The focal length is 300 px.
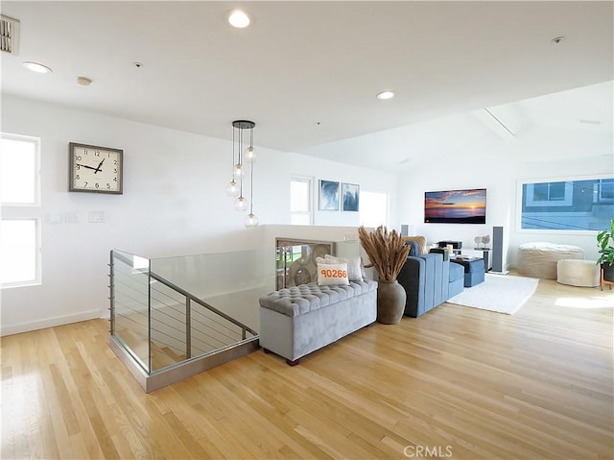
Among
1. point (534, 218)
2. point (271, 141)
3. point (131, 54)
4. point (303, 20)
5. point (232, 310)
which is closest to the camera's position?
point (303, 20)

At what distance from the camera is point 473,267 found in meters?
5.56

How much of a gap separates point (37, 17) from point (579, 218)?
9289 mm

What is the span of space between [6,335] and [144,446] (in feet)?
8.48

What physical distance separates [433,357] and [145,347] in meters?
2.51

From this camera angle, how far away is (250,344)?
289cm

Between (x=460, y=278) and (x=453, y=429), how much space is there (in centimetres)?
363

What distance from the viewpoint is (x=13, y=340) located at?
9.77ft

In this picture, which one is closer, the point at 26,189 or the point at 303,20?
the point at 303,20

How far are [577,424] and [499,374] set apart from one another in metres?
0.62

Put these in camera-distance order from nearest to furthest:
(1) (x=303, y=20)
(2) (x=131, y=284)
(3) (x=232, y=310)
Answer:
(1) (x=303, y=20) → (2) (x=131, y=284) → (3) (x=232, y=310)

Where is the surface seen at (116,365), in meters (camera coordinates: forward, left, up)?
(2.56, 1.64, -1.16)

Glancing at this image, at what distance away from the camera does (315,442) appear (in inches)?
68.3

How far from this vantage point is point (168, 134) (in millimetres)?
4137

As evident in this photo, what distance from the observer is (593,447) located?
5.59 ft

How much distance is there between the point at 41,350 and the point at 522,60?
4812mm

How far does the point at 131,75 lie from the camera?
2551mm

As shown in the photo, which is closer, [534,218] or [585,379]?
[585,379]

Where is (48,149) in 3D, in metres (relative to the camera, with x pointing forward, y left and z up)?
(3.26, 2.82, 0.88)

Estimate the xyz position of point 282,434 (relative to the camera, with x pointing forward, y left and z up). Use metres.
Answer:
(1.79, 0.15, -1.23)

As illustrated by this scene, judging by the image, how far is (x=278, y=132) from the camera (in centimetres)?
430

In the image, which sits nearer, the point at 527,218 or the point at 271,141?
the point at 271,141

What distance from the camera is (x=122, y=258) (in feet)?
9.49
